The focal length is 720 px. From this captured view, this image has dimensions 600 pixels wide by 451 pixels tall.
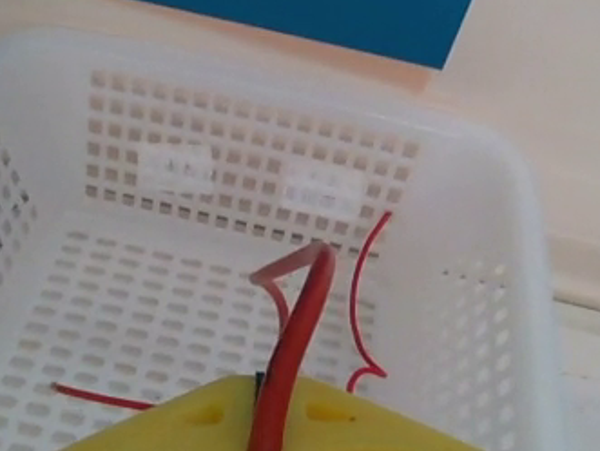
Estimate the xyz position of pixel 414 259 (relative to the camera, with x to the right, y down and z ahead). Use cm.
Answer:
(5.7, 1.6, 36.5)

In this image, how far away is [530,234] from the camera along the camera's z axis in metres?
0.307

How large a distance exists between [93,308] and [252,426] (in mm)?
297

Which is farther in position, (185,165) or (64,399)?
(185,165)

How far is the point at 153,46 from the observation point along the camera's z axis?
0.333 meters

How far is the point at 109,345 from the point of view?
1.139 ft

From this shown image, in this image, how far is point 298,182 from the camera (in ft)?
1.192

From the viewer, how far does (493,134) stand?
13.38 inches

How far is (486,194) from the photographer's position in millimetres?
328

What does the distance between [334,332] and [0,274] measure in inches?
6.58

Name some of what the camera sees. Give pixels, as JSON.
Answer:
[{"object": "red wire", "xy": [305, 312]}]

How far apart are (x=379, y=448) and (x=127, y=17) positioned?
294 mm

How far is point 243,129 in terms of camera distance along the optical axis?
0.349m

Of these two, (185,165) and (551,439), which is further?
(185,165)

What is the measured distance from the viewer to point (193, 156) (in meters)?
0.361

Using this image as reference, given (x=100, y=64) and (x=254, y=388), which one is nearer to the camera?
(x=254, y=388)

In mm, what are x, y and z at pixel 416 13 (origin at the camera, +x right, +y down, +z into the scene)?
(50, -92, 303)

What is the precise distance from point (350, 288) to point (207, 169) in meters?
0.097
